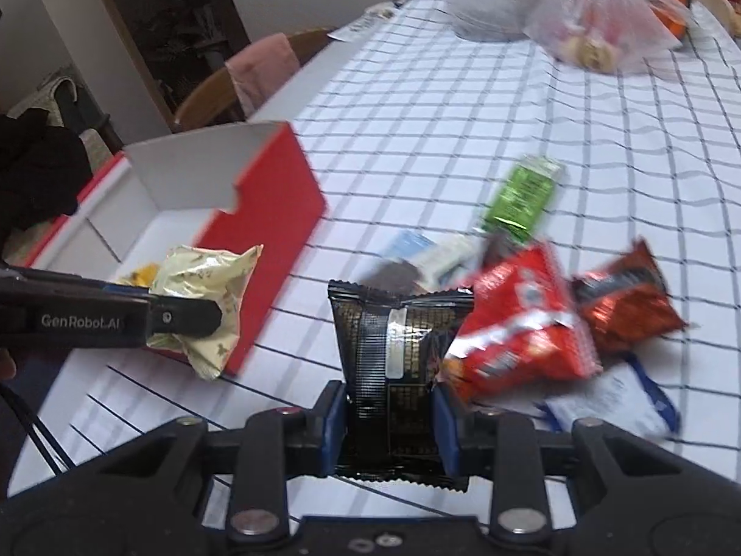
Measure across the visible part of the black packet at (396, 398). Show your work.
Real size ≈ 5.7 cm
Edge pixels: (394, 479), (400, 295)
Apparent size = √((400 - 394)² + (479 - 295)²) = 184 px
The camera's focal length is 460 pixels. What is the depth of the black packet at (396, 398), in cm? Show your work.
Distance = focal length × real size / apparent size = 460 × 5.7 / 184 = 14.2 cm
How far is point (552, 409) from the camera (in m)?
0.263
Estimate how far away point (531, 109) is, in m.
0.503
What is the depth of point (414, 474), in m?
0.128
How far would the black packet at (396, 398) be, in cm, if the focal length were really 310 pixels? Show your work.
Distance = focal length × real size / apparent size = 310 × 5.7 / 184 = 9.6 cm
